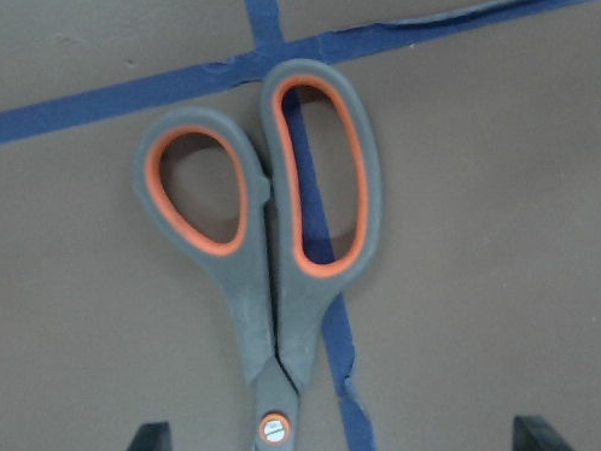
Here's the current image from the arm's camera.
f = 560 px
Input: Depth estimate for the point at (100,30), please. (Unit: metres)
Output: Approx. 0.181 metres
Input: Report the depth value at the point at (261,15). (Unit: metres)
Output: Approx. 0.181 metres
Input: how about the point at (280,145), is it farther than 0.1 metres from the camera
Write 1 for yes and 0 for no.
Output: 1
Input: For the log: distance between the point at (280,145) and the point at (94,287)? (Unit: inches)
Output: Approx. 3.2 inches
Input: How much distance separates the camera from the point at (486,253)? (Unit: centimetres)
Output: Approx. 19.0 centimetres
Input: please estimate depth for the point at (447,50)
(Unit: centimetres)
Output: Approx. 18.2 centimetres
